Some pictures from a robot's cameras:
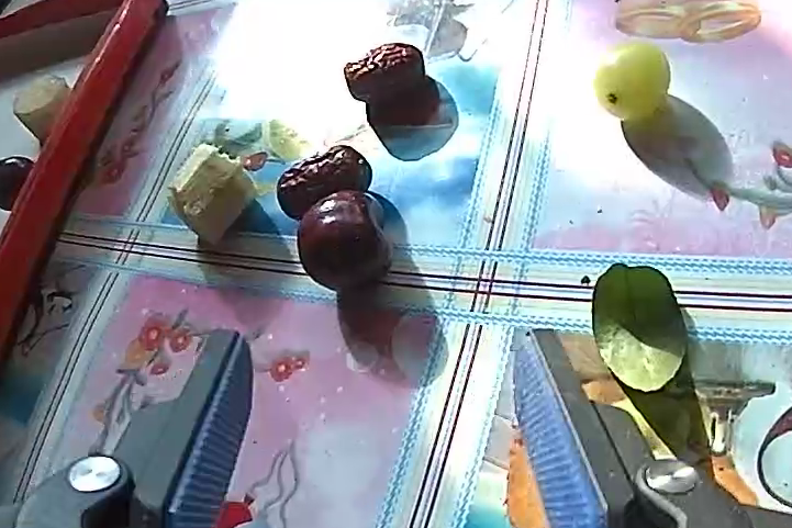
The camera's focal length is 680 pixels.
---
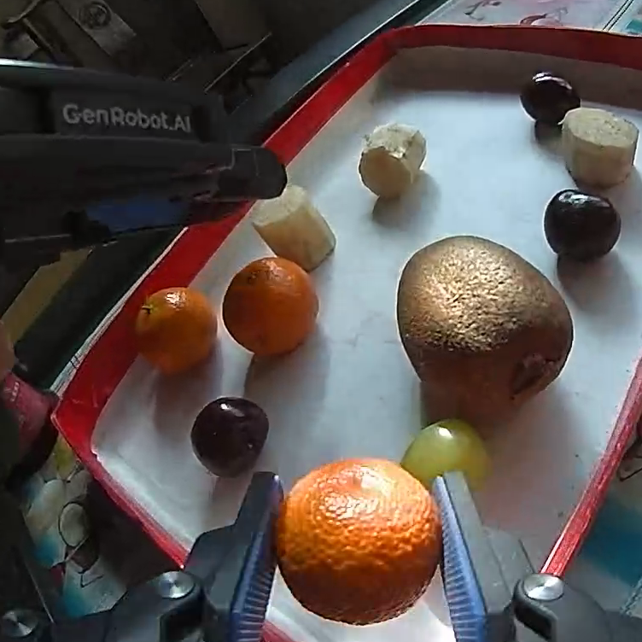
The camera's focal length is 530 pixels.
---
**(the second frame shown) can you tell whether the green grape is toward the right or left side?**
right

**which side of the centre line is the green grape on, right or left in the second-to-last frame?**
right

